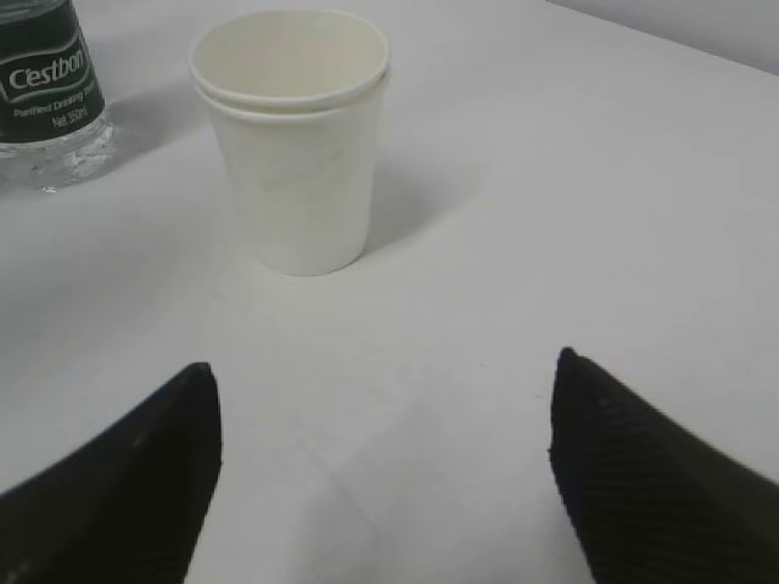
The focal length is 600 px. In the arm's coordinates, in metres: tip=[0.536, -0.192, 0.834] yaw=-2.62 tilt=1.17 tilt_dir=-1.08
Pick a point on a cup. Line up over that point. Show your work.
Cup: pixel (293, 159)
Where the gripper would land: (364, 530)
Gap right in the image ≈ -0.027 m
Gap up in the image ≈ 0.103 m
Image right, in the arm's axes = (cos(yaw), sin(yaw)) = (cos(-2.62), sin(-2.62)) = (-0.867, -0.498)
Image up, in the arm's axes = (-sin(yaw), cos(yaw)) = (0.498, -0.867)
Move = gap right * image right + gap up * image up = -0.027 * (-0.867, -0.498) + 0.103 * (0.498, -0.867) = (0.075, -0.076) m
New position = tip + move = (0.536, -0.192) + (0.075, -0.076) = (0.611, -0.268) m
Length of the move = sqrt(0.075^2 + (-0.076)^2) = 0.107 m
Lined up before moving (within 0.02 m)? 0.107 >= 0.02, so no
